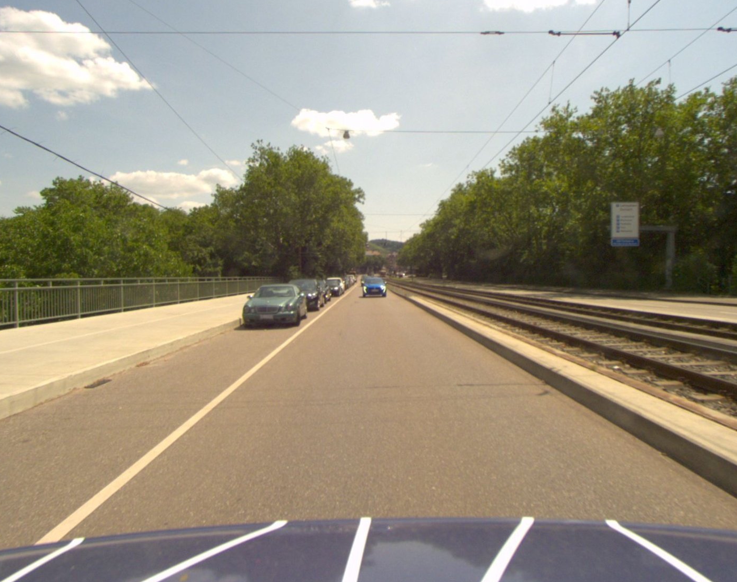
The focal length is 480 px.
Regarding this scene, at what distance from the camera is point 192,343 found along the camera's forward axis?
11493mm

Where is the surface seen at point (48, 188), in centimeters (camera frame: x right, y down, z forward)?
(-4323, -1381, 6403)

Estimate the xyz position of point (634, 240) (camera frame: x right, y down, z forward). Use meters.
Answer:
(18.45, -3.55, 33.32)

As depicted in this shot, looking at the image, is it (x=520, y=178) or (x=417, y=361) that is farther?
(x=520, y=178)

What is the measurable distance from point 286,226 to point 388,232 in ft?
58.7

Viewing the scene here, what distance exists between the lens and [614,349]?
9.32 meters

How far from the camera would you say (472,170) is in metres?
60.4

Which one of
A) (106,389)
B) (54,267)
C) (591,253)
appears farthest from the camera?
(591,253)

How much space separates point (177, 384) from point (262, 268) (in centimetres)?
3942

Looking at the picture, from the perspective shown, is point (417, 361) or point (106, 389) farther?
point (417, 361)

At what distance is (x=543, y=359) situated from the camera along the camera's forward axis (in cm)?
798

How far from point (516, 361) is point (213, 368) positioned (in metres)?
5.46

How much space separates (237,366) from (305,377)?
6.23ft

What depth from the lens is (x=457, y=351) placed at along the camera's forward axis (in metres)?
9.94

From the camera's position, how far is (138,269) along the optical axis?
77.6 ft

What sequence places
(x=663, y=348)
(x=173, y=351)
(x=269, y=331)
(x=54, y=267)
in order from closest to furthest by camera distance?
(x=663, y=348) → (x=173, y=351) → (x=269, y=331) → (x=54, y=267)

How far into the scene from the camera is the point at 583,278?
46.4m

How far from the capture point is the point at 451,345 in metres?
10.9

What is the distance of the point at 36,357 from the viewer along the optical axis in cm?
874

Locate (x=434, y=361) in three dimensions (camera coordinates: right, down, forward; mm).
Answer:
(1212, 1316, 8959)

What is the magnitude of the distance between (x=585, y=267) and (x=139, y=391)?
47.5 m

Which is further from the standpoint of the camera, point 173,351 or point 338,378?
point 173,351

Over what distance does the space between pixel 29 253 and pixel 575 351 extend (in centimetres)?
2371
